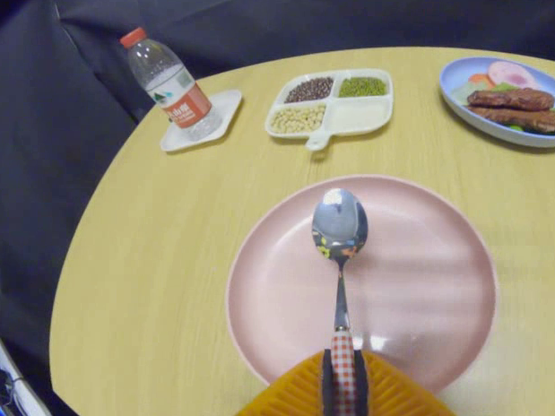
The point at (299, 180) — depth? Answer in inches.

12 inches

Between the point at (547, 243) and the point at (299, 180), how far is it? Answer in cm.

26 centimetres

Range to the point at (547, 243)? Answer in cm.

17 centimetres

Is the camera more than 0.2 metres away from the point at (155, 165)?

Yes

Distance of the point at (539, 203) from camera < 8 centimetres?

No

